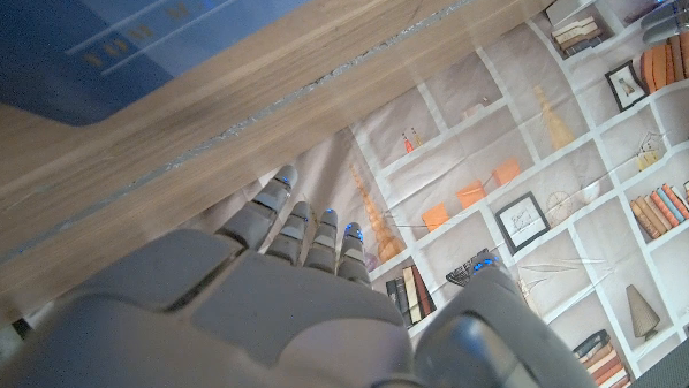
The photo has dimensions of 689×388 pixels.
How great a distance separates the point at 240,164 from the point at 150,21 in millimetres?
286

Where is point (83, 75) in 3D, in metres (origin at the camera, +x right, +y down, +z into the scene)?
(-0.093, -0.039, 0.097)

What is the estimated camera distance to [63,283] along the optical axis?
1.324ft

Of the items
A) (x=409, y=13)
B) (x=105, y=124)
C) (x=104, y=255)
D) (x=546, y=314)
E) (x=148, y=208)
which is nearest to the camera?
(x=105, y=124)

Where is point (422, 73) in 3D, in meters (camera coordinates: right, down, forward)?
(0.146, -0.208, 0.486)

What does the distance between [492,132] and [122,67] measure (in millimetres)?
629

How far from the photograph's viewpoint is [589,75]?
59.8 cm

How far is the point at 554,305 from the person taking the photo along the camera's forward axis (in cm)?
56.0

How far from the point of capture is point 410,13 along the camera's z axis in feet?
0.83

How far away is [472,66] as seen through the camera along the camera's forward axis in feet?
1.90

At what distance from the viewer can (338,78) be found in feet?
0.97

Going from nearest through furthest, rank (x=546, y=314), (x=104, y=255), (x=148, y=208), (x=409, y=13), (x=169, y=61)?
(x=169, y=61) → (x=409, y=13) → (x=148, y=208) → (x=104, y=255) → (x=546, y=314)

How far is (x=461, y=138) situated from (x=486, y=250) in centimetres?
23.4

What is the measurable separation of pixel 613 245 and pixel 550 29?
0.49 meters

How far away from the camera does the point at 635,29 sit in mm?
611

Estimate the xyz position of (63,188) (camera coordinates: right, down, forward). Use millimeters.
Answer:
(-202, -3, 194)

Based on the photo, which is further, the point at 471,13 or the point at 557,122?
the point at 557,122

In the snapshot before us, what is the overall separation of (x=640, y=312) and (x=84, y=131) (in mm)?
995

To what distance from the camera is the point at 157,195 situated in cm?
30.1

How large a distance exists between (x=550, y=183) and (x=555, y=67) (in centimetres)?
25.3

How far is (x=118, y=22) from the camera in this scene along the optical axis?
8.9 centimetres

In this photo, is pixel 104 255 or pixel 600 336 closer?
pixel 104 255

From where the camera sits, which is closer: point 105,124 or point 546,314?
point 105,124
